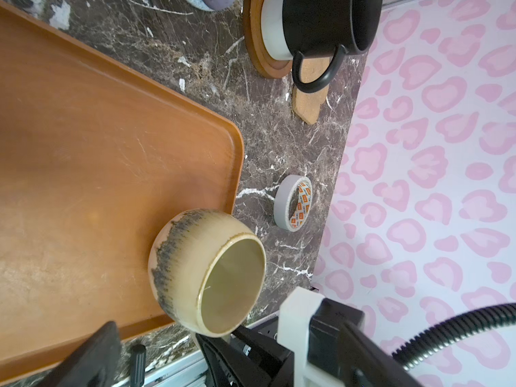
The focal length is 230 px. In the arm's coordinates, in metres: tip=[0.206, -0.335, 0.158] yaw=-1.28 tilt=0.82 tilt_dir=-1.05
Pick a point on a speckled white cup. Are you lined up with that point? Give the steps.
Speckled white cup: pixel (208, 256)
Spot straight below the gripper: (95, 232)
Gap right in the picture ≈ 0.048 m
Gap up in the picture ≈ -0.009 m
Picture right, in the arm's axes = (cos(yaw), sin(yaw)) = (cos(-1.28), sin(-1.28)) = (0.287, -0.958)
Picture up, in the arm's axes = (-sin(yaw), cos(yaw)) = (0.958, 0.287)
Move = gap right · picture right + gap up · picture up = 0.048 · (0.287, -0.958) + (-0.009) · (0.958, 0.287) = (0.005, -0.049) m
Target = tip + move = (0.206, -0.335) + (0.005, -0.049) = (0.211, -0.384) m
Length of the move = √(0.005² + (-0.049)²) = 0.049 m
Lined up (within 0.02 m)? 0.049 ≥ 0.02, so no
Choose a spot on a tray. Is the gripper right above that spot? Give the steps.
Tray: pixel (60, 155)
Spot straight below the gripper: (95, 232)
Gap right in the picture ≈ -0.014 m
Gap up in the picture ≈ 0.059 m
Picture right, in the arm's axes = (cos(yaw), sin(yaw)) = (cos(-1.28), sin(-1.28)) = (0.287, -0.958)
Picture up, in the arm's axes = (-sin(yaw), cos(yaw)) = (0.958, 0.287)
Move = gap right · picture right + gap up · picture up = -0.014 · (0.287, -0.958) + 0.059 · (0.958, 0.287) = (0.053, 0.030) m
Target = tip + move = (0.206, -0.335) + (0.053, 0.030) = (0.259, -0.305) m
Length of the move = √(0.053² + 0.030²) = 0.061 m
Lined up (within 0.02 m)? 0.061 ≥ 0.02, so no
